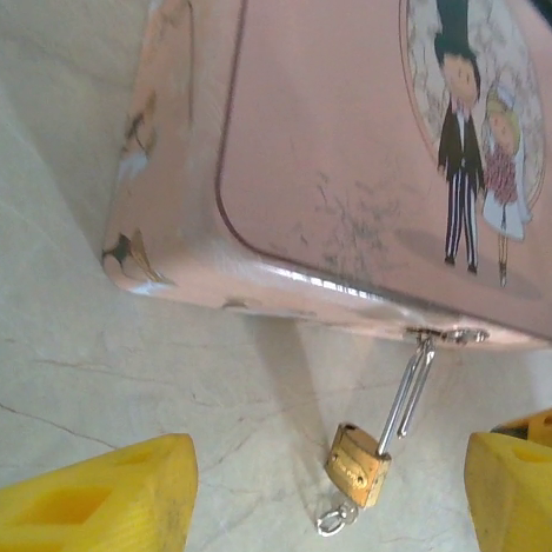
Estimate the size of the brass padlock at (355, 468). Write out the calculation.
Actual size ≈ 3.0 cm
Edges: (346, 494), (368, 434)
Apparent size = √((368 − 346)² + (494 − 434)²) = 64 px
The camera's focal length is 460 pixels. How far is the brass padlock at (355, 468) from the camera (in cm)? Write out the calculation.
Distance from the camera = focal length × actual size ÷ apparent size = 460 × 3.0 ÷ 64 = 21.6 cm
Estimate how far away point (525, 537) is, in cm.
6.8
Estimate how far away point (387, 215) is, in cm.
14.3
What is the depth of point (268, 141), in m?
0.115
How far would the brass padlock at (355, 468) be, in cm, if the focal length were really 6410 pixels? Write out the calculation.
Distance from the camera = focal length × actual size ÷ apparent size = 6410 × 3.0 ÷ 64 = 300.5 cm
